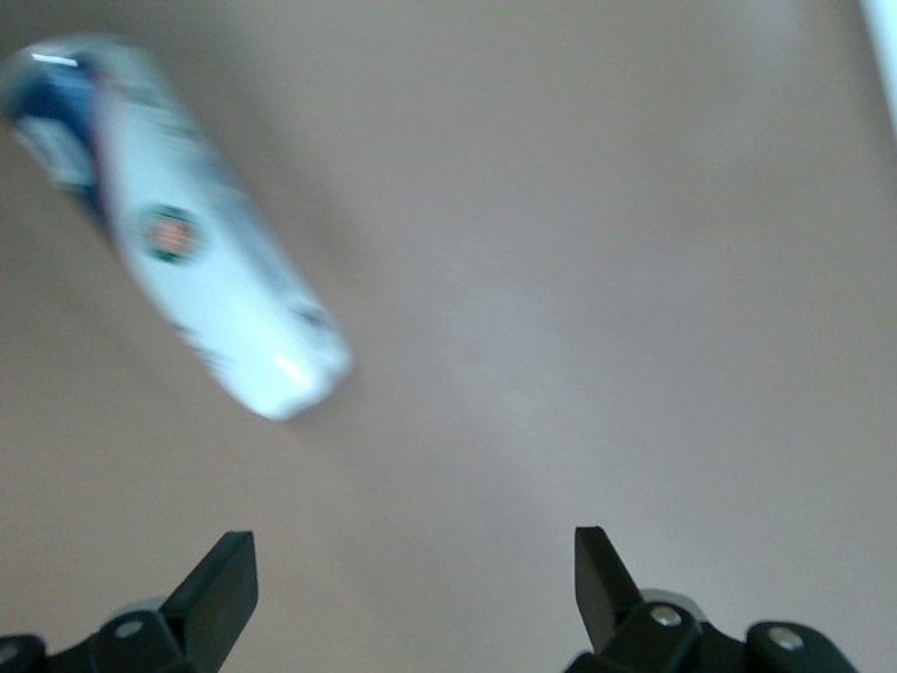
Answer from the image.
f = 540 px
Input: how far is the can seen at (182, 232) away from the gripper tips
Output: 19.8 cm
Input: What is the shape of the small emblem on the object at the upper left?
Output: Approximately circular.
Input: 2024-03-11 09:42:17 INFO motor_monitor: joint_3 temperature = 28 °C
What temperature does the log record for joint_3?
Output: 28 °C.
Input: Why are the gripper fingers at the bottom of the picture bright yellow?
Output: They are black, not yellow.
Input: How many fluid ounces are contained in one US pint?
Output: One US pint contains 16 US fluid ounces.
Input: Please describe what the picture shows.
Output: The picture shows a blurred, elongated, mostly white object with a blue section lying on a plain greyish-beige surface, with two gripper fingers visible along the lower edge.
